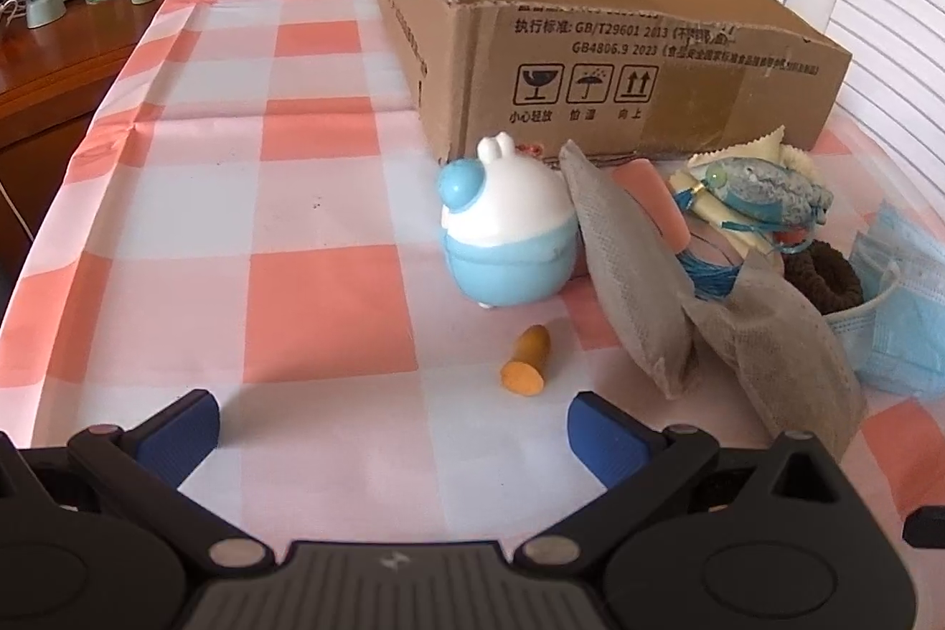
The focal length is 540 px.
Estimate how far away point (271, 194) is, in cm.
21.7
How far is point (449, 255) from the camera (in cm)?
16.8
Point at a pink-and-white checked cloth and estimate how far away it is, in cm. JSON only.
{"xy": [239, 232], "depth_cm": 20.2}
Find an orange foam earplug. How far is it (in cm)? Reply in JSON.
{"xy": [522, 374], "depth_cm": 15.4}
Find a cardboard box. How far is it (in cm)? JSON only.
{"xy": [545, 31], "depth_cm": 18.2}
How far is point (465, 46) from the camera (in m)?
0.18
